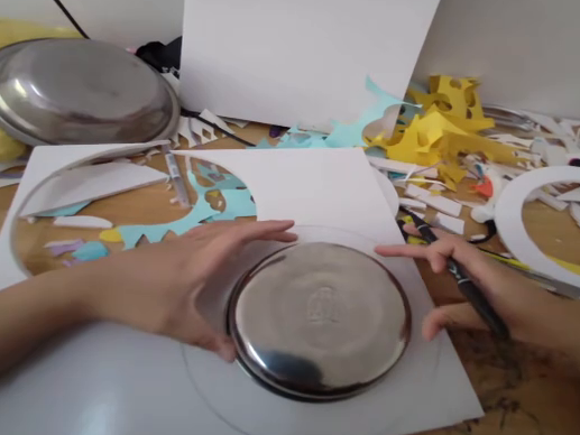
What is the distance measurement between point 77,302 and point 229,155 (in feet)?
0.72

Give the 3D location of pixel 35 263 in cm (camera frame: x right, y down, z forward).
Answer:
(-20.7, 4.6, 32.0)

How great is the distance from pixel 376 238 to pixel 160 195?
22.4 centimetres

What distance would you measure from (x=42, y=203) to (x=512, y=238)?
0.45 metres

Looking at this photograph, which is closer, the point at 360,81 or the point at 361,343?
the point at 361,343

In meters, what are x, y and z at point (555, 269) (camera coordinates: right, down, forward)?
(0.253, 0.064, 0.338)

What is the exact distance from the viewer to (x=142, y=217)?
353 millimetres

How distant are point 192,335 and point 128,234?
0.508 ft

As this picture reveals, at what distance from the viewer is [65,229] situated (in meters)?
0.34

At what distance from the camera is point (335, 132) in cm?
40.7

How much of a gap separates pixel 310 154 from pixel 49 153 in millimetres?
251

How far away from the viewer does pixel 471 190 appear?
16.20 inches

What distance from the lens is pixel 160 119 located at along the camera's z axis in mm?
407

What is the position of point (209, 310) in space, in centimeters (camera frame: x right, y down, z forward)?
(-5.9, 8.9, 29.5)

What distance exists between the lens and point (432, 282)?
0.31 m

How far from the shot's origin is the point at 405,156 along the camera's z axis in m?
0.40

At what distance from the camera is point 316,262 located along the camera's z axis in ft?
0.93

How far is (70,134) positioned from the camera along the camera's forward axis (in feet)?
1.18

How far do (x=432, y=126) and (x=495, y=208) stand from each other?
14.0cm
